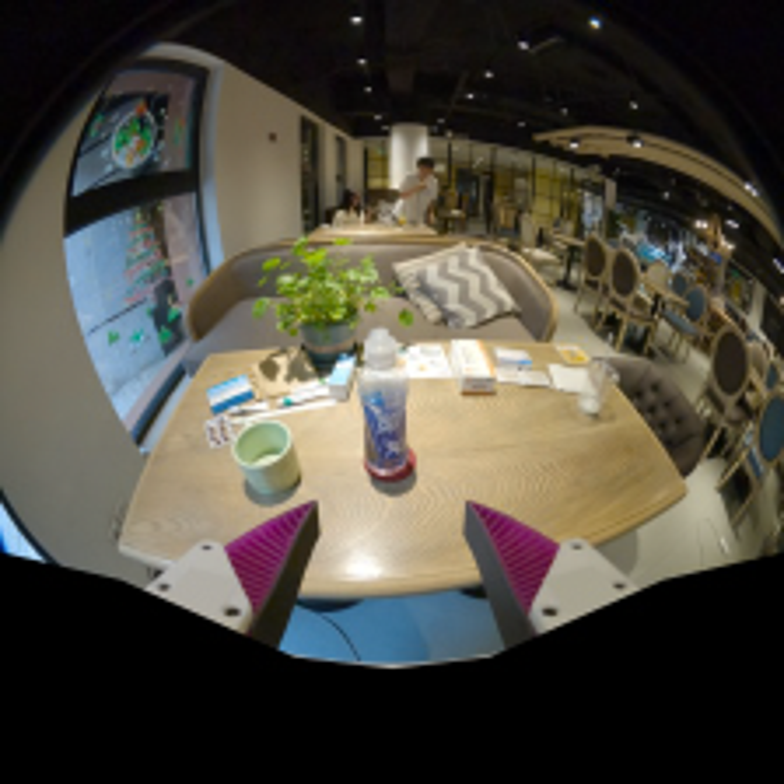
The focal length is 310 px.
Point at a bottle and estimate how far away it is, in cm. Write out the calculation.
Location: (386, 425)
Opposite edges: (363, 408), (405, 404)
Size in pixels = √((405 - 363)² + (408 - 404)²) = 42 px
Real size ≈ 5.5 cm
Depth = focal length × real size / size in pixels = 310 × 5.5 / 42 = 40.6 cm
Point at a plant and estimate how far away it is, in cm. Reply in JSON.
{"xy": [327, 302], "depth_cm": 62.8}
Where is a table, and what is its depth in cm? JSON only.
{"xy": [526, 474], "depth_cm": 48.9}
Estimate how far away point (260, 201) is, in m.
2.023
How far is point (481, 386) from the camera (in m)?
0.654
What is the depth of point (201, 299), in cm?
124.4
